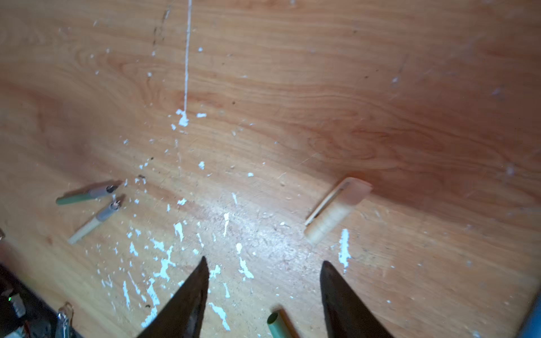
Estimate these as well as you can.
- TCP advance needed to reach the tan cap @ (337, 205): 5.0 centimetres
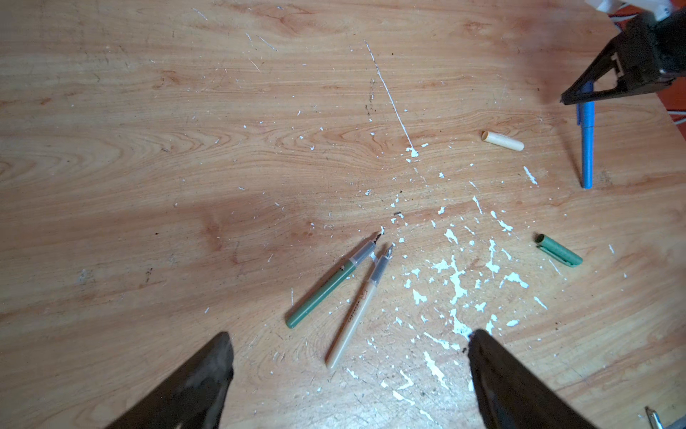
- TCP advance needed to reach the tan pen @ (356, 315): 10.1 centimetres
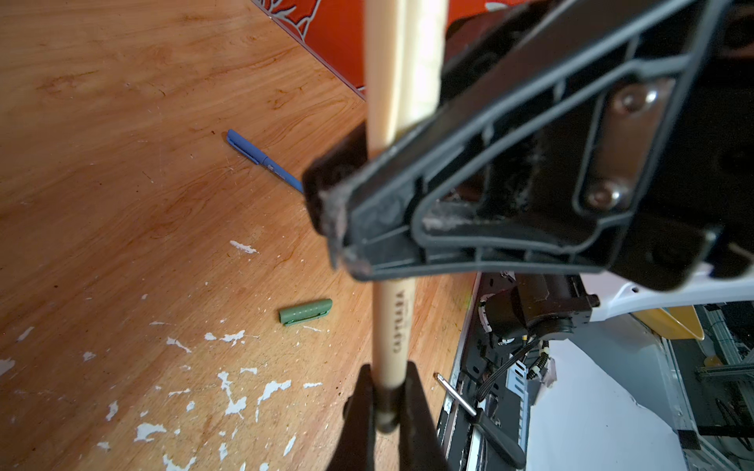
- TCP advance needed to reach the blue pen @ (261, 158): 29.6 centimetres
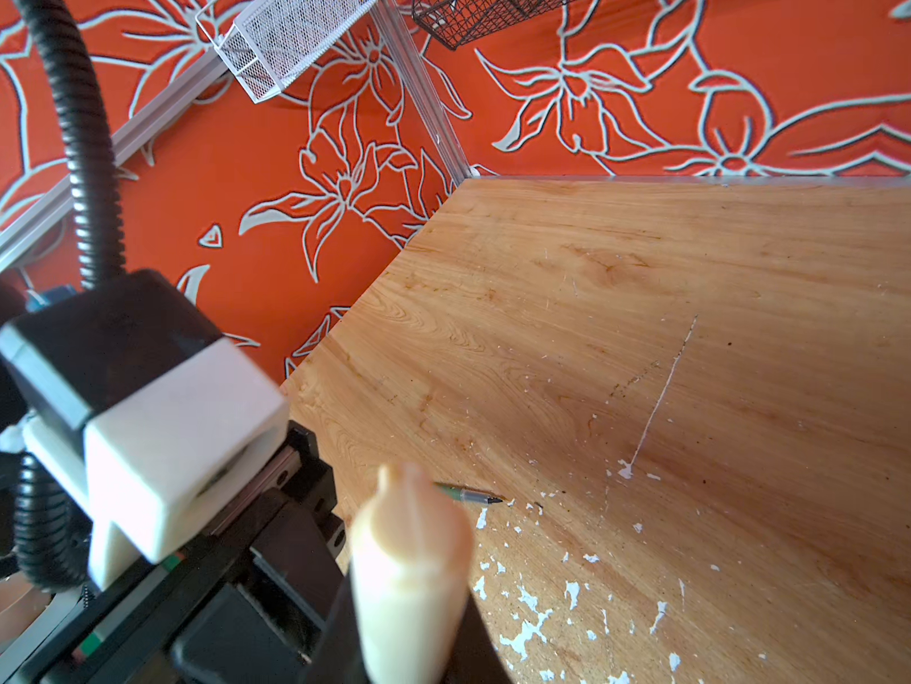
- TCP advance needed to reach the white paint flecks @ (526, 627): 11.5 centimetres
